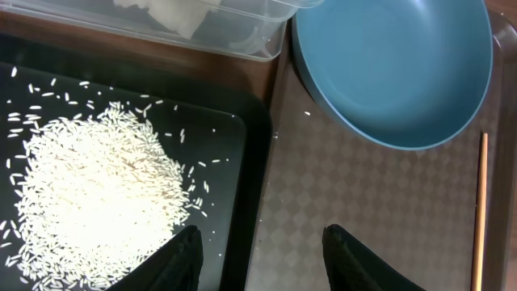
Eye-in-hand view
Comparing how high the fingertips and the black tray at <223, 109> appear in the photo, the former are lower.
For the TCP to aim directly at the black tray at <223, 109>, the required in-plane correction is 31 millimeters left and 3 millimeters up.
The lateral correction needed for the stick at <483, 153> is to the right.
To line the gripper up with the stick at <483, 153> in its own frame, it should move 257 millimeters right and 68 millimeters down.
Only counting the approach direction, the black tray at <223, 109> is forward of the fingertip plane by 140 millimeters.
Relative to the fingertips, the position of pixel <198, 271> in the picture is lower.
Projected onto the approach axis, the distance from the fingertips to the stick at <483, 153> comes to 194 millimeters.
